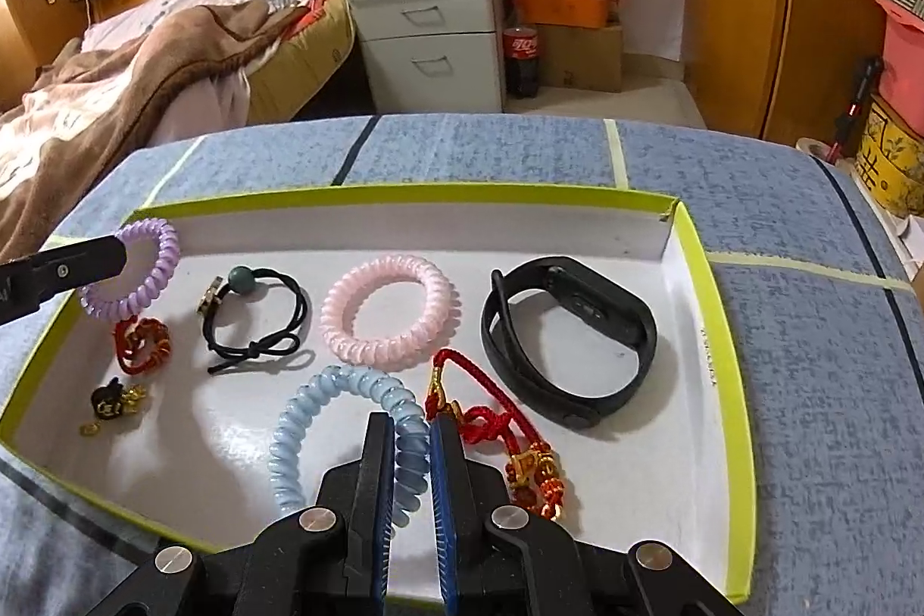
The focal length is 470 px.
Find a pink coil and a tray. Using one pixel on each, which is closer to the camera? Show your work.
Pink coil: pixel (382, 354), depth ≈ 16.9 cm
Tray: pixel (665, 470), depth ≈ 12.7 cm
Comparison: 12.7 < 16.9
Closer to the camera: tray
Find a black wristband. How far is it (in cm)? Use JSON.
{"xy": [585, 292], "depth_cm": 15.9}
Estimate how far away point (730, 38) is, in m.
0.758
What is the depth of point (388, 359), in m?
0.169
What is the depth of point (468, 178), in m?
0.235
